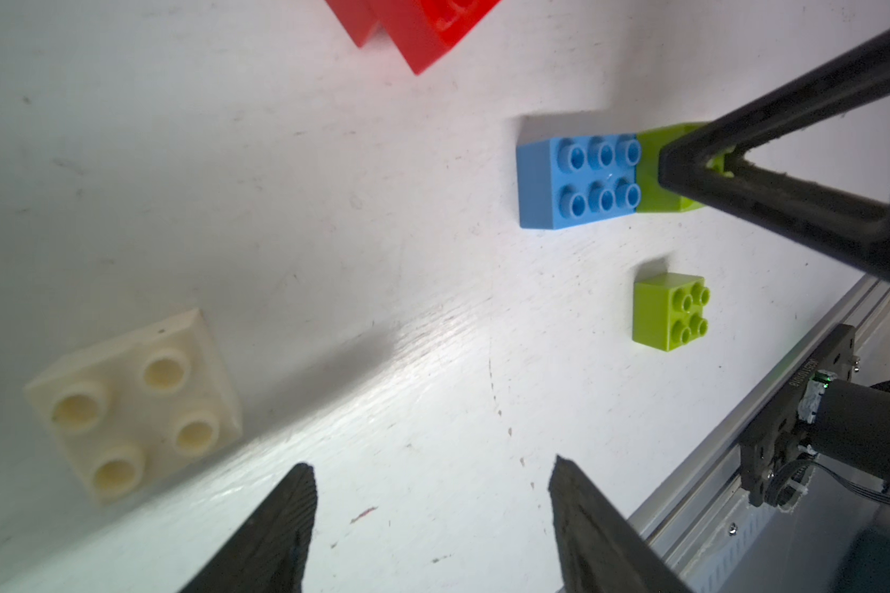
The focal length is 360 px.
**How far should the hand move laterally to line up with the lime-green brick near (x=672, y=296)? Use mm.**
Right by 118 millimeters

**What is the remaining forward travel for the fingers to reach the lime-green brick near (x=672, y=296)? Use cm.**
Around 9.4 centimeters

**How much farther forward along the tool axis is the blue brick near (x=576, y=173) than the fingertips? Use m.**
Around 0.075 meters

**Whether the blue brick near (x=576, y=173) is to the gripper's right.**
Yes

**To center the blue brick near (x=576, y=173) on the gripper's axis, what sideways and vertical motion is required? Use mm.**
Right by 52 millimeters / up by 60 millimeters

